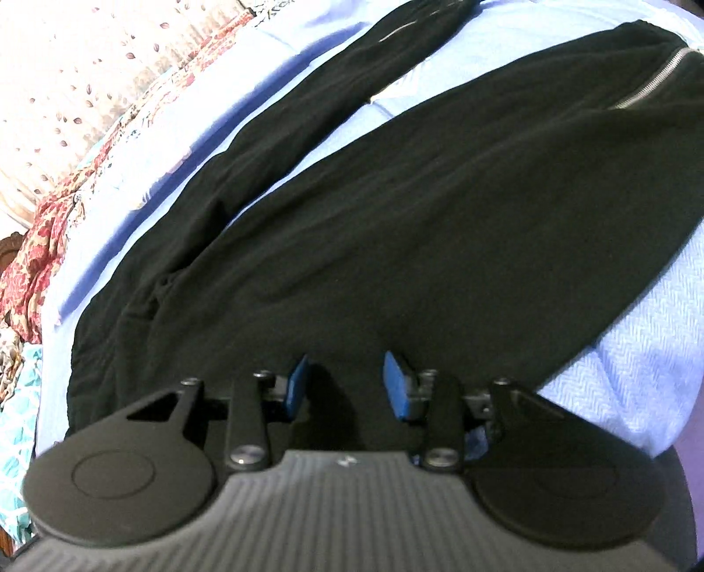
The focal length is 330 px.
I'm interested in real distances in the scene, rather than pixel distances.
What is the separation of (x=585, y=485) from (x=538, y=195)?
0.13m

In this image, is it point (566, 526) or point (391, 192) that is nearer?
point (566, 526)

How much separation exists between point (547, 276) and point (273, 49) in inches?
22.61

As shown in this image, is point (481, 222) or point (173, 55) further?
point (173, 55)

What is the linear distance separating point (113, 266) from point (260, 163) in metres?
0.44

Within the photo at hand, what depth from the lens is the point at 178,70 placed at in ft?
2.26

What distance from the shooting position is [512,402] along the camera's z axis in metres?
0.08

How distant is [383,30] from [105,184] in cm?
65.7

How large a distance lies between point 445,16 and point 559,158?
28.7 centimetres

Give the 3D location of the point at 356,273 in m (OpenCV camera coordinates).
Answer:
(0.004, -0.008, 0.161)

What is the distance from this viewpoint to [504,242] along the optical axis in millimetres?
131

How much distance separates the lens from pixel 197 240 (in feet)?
0.96

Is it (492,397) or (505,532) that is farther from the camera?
(492,397)

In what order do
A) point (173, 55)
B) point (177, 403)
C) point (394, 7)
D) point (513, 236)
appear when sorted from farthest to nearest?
1. point (173, 55)
2. point (394, 7)
3. point (513, 236)
4. point (177, 403)

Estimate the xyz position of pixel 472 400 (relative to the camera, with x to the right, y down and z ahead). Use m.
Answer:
(0.036, 0.032, 0.085)

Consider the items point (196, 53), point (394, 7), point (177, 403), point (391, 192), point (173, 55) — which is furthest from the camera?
point (173, 55)

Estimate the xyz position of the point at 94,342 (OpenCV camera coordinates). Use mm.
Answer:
(-351, 75, 352)

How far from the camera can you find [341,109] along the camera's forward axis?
0.875ft

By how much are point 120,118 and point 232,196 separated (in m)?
1.18

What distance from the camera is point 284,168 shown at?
0.893ft

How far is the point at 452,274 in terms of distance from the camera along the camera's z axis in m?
0.14

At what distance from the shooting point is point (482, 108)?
0.576ft

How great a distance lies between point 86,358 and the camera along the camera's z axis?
0.34 m
